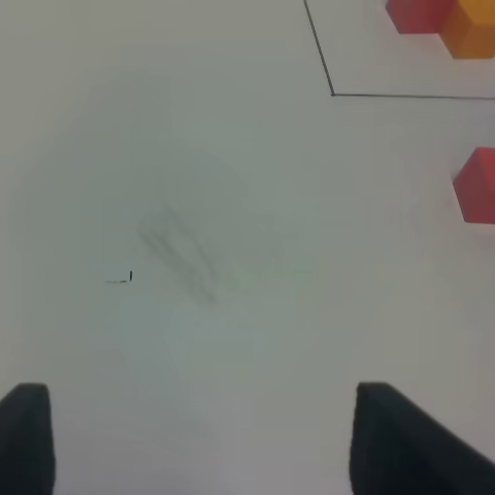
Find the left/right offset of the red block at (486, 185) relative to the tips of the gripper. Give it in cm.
Maybe 21.4 cm to the right.

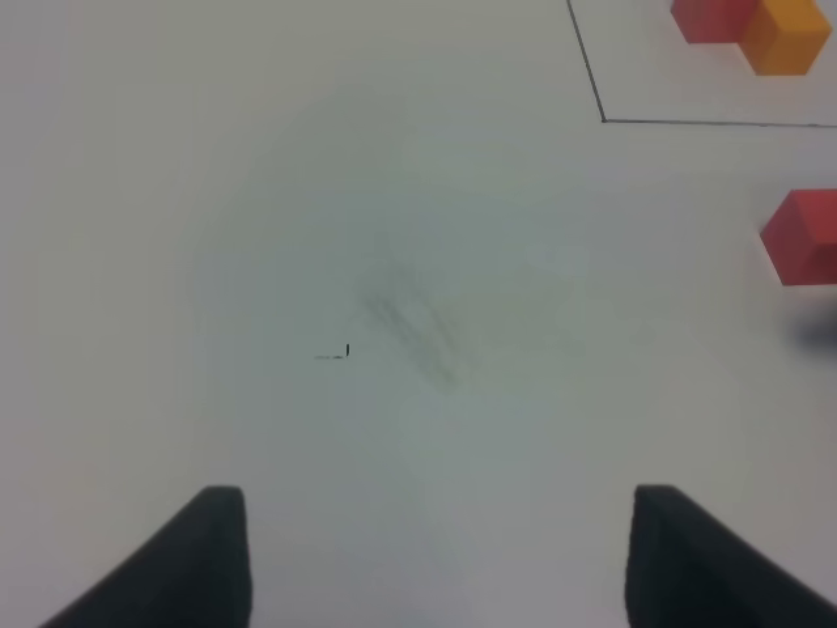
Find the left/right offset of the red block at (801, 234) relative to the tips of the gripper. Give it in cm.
Maybe 21.5 cm to the right.

